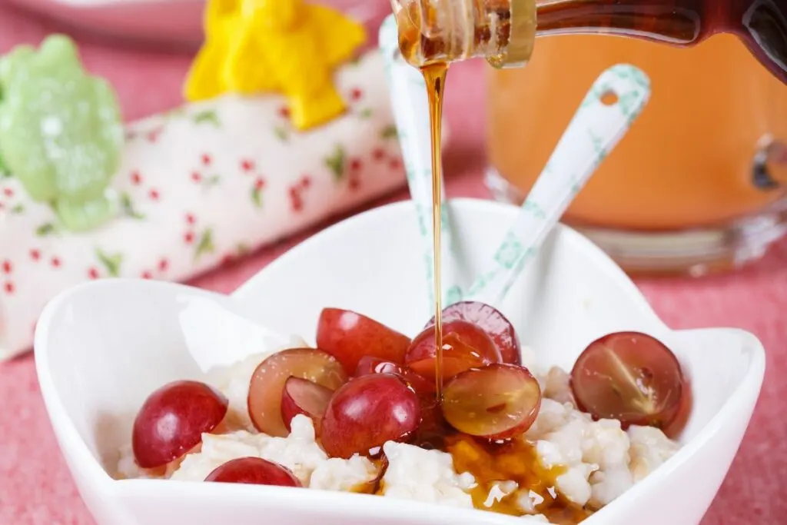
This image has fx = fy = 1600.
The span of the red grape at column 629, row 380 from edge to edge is 2 centimeters.
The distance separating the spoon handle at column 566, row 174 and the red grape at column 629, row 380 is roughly 6 centimeters.
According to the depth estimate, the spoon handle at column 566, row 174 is 35 centimeters from the camera.
